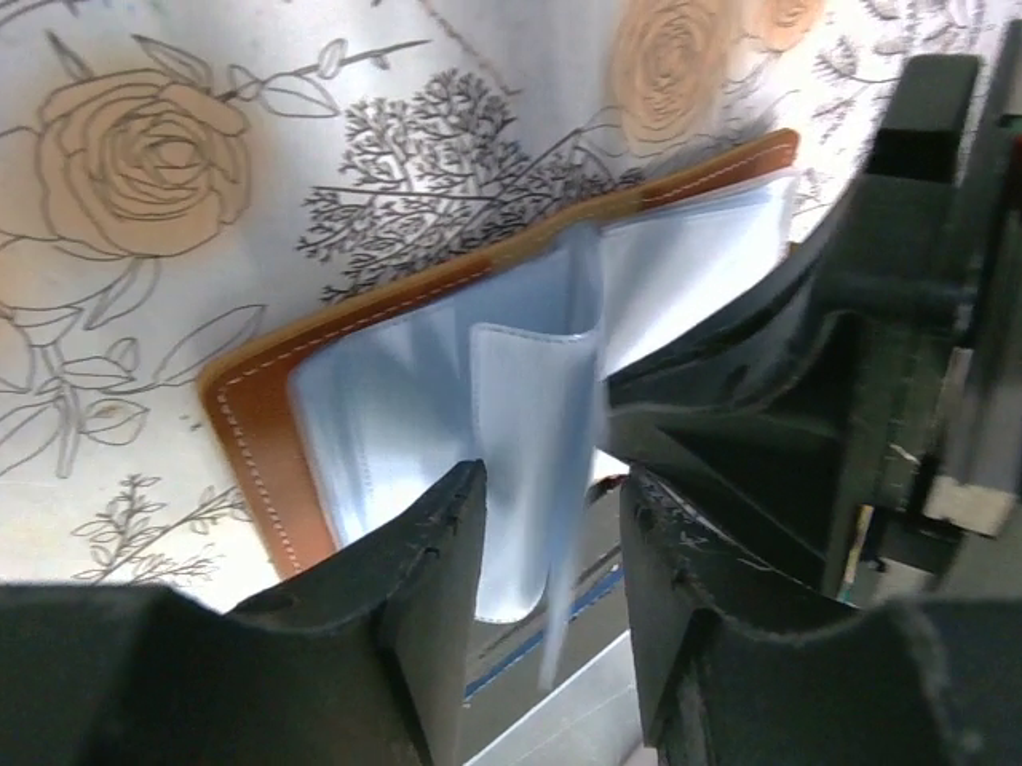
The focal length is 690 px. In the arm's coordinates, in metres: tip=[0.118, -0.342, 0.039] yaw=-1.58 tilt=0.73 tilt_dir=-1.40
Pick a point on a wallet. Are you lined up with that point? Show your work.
Wallet: at (444, 371)
Going straight down, the gripper lands at: (544, 472)
Error right in the picture ≈ -0.010 m
Error up in the picture ≈ 0.022 m
Picture right, in the arm's axes = (cos(yaw), sin(yaw)) = (cos(-1.58), sin(-1.58)) = (-0.009, -1.000)
Picture up, in the arm's axes = (-sin(yaw), cos(yaw)) = (1.000, -0.009)
Move = error right × picture right + error up × picture up = -0.010 × (-0.009, -1.000) + 0.022 × (1.000, -0.009) = (0.022, 0.010) m
New position = tip + move = (0.118, -0.342) + (0.022, 0.010) = (0.140, -0.332) m
Length of the move = √(0.022² + 0.010²) = 0.024 m
Lined up (within 0.02 m)? 0.024 ≥ 0.02, so no
